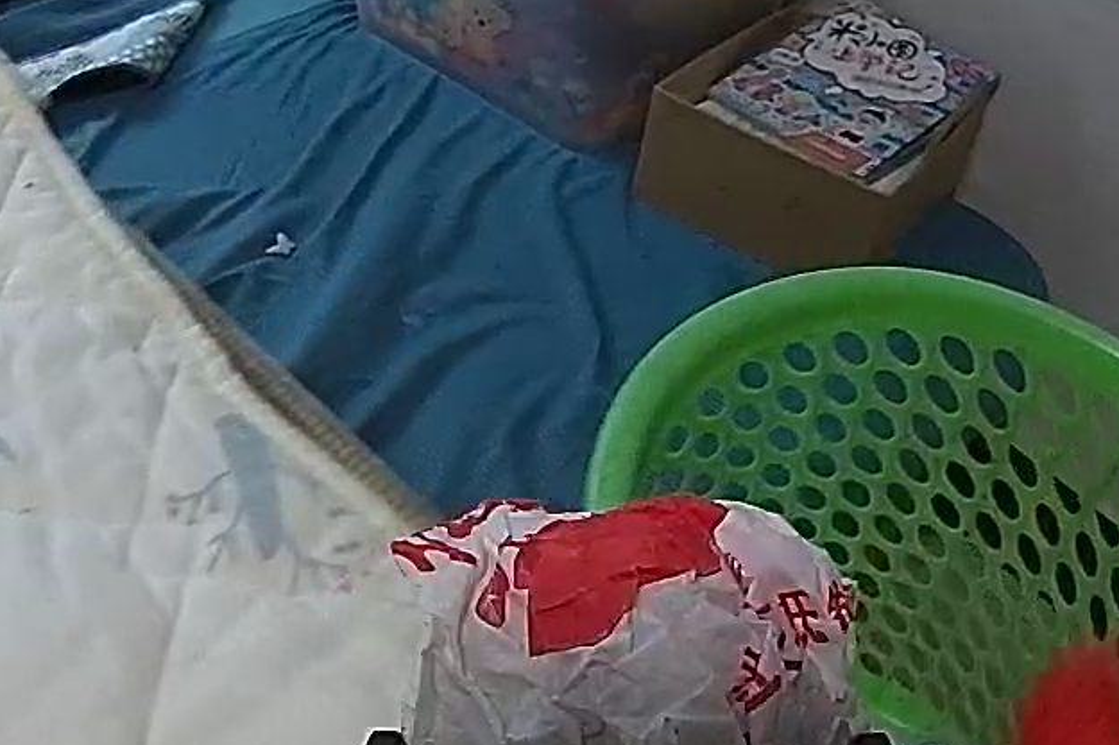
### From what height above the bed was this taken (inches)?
8.2 inches.

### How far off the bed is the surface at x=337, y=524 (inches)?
0.0 inches.

